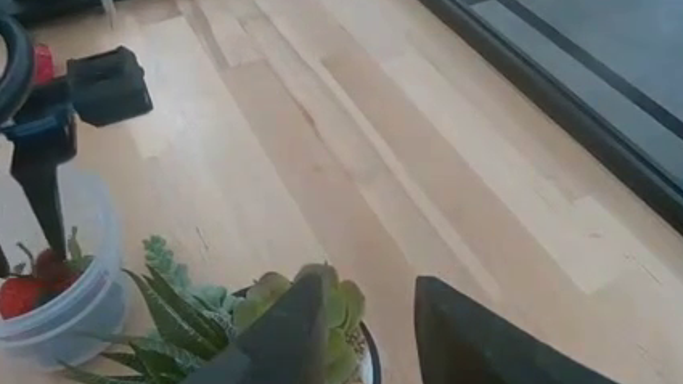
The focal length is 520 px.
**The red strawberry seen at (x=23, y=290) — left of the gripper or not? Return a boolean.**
True

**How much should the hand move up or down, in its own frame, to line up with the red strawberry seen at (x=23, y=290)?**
Down by 9.4 cm

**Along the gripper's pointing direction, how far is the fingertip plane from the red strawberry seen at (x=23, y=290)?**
18.3 cm

